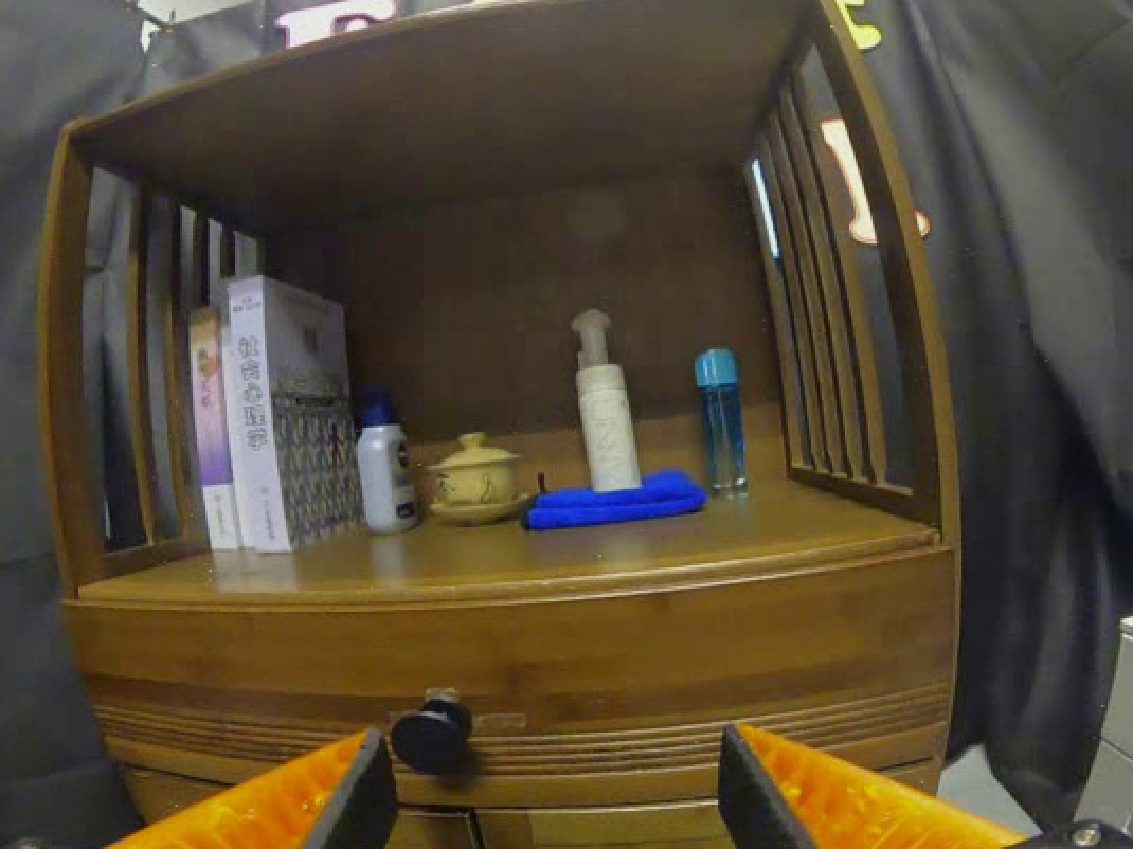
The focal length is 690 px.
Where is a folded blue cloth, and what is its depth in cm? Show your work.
Position in the image: (615, 502)
Opposite edges: (524, 512), (705, 489)
Apparent size = √((705 - 524)² + (512 - 489)²) = 182 px
Real size ≈ 13.8 cm
Distance = focal length × real size / apparent size = 690 × 13.8 / 182 = 52.3 cm
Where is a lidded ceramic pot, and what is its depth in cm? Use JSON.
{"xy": [479, 477], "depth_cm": 57.7}
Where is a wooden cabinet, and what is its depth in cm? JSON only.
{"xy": [528, 653], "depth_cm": 33.5}
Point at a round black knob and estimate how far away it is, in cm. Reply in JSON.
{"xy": [435, 735], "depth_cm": 29.8}
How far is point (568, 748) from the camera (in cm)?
33.1
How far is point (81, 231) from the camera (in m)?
0.402
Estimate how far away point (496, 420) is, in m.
0.696
